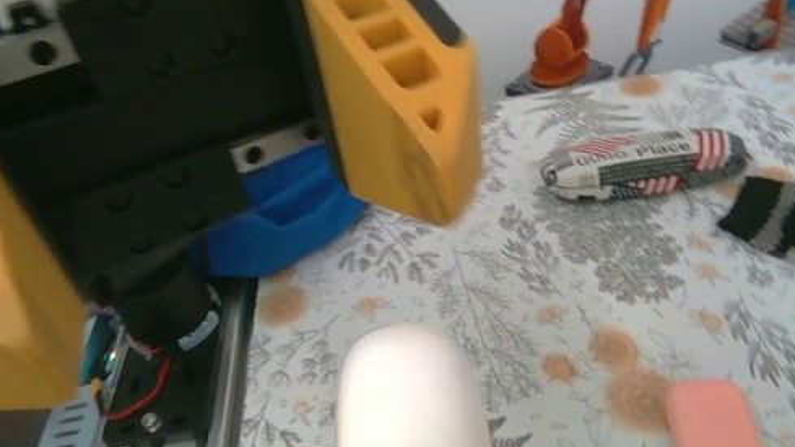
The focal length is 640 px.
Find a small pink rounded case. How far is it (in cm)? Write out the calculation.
Pixel: (717, 439)
Edges: (673, 441), (753, 421)
Apparent size = sqrt((753 - 673)^2 + (441 - 421)^2) = 82 px
Actual size ≈ 4.4 cm
Depth = focal length * actual size / apparent size = 640 * 4.4 / 82 = 34.3 cm
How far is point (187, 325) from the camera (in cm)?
45.4
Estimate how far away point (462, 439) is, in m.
0.078
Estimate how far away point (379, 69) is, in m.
0.134
